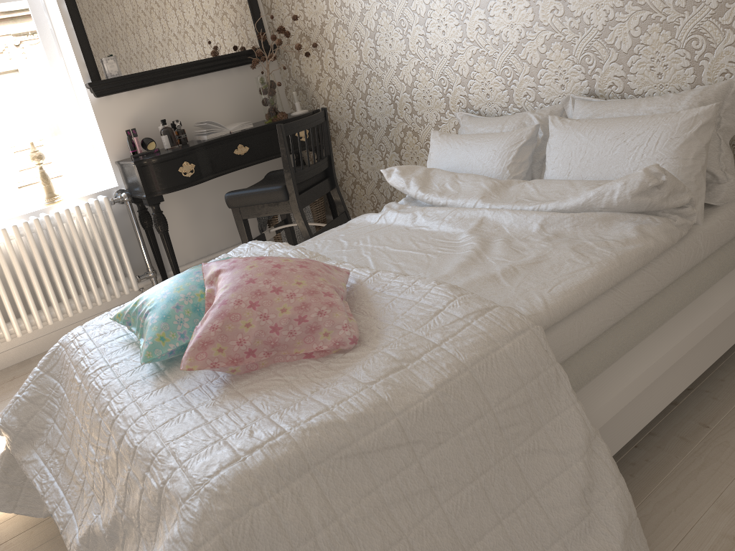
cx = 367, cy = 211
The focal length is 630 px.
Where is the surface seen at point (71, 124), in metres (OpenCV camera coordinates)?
(-1.62, -0.48, 3.46)

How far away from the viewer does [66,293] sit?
3270 mm

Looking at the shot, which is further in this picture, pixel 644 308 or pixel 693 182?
pixel 693 182

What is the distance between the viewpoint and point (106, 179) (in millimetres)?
3545

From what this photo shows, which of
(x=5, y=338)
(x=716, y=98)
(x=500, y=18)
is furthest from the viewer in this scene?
(x=5, y=338)

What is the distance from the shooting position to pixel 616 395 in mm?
1305

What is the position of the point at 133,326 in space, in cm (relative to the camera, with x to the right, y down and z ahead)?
(-57, 28, 156)

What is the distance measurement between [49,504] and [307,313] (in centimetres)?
81

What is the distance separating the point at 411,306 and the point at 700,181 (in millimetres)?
919

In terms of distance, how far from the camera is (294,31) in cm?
362

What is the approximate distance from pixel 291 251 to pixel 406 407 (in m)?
0.91

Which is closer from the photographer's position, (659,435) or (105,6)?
(659,435)

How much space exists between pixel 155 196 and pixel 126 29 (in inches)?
37.0

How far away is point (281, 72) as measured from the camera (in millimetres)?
3887

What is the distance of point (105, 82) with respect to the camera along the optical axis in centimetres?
326

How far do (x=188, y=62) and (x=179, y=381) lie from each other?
2550 mm

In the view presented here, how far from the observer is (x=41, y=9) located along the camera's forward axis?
3.34 meters

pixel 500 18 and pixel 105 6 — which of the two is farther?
pixel 105 6

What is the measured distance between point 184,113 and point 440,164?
1763 mm

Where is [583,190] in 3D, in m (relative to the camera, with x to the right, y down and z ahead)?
(0.59, -0.06, 1.72)

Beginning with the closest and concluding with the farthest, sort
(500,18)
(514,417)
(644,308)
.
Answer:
(514,417)
(644,308)
(500,18)

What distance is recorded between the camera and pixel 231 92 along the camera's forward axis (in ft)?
12.2

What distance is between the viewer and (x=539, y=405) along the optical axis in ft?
3.77
